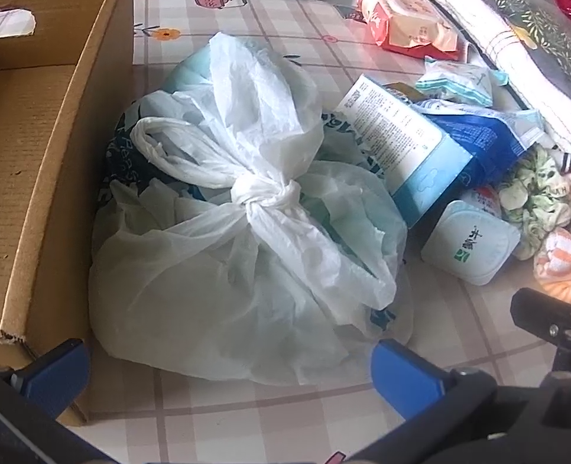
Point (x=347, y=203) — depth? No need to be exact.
241 mm, roughly.
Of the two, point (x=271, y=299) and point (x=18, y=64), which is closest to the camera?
I'd say point (x=271, y=299).
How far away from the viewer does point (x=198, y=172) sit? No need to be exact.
It's 222 mm away.
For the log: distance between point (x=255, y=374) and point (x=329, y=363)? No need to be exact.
It's about 45 mm.
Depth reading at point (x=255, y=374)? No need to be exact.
Its depth is about 214 mm.
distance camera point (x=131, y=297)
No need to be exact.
196 mm or so.
